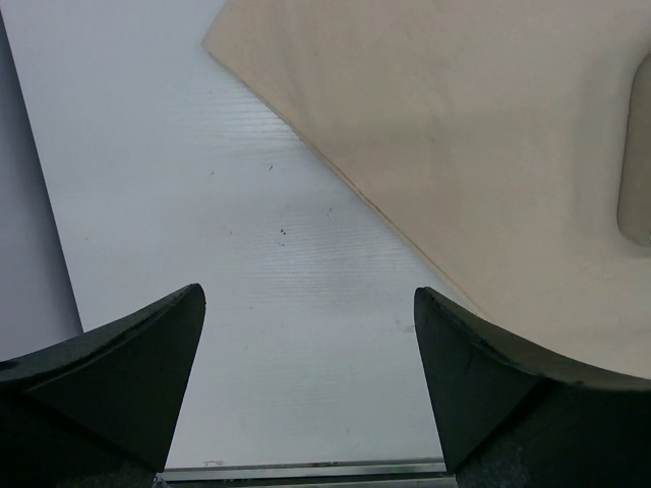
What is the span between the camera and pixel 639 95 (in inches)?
11.15

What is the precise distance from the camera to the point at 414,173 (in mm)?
306

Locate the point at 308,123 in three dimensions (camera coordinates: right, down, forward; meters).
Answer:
(-0.011, -0.093, 0.298)

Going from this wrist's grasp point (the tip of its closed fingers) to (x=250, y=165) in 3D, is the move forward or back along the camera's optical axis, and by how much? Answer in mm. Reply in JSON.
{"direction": "forward", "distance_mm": 158}

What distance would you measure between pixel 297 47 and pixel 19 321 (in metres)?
0.300

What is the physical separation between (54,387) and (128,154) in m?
0.279

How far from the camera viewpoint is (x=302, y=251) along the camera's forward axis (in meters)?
0.325

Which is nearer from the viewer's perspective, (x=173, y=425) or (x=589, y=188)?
(x=173, y=425)

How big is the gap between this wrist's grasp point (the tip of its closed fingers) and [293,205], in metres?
0.174

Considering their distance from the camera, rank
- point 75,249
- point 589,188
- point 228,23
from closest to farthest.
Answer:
1. point 228,23
2. point 589,188
3. point 75,249

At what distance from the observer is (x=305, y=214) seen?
0.317 m

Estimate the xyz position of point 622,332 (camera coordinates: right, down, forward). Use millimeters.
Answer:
(255, 72, 337)

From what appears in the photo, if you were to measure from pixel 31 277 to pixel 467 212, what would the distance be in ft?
1.167

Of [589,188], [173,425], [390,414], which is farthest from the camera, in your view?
[390,414]

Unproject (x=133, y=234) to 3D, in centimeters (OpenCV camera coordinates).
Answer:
(-15.5, -1.2, 32.4)

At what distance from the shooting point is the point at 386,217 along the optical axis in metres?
0.316

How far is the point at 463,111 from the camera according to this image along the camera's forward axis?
0.960ft

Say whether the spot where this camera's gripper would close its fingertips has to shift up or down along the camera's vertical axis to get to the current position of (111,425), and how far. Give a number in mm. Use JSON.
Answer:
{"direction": "down", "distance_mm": 21}

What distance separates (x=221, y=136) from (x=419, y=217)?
0.541ft

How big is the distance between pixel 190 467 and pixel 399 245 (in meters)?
0.295

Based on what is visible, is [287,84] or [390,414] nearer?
[287,84]

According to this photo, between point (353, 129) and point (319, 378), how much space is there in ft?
0.705

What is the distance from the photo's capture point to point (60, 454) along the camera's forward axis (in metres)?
0.070

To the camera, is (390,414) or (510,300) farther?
(390,414)

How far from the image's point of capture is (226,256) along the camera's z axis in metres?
0.328

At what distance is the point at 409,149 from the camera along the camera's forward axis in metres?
0.301

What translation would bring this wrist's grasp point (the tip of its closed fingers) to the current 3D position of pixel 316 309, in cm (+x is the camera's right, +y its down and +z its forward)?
(-0.1, 3.4, 19.0)
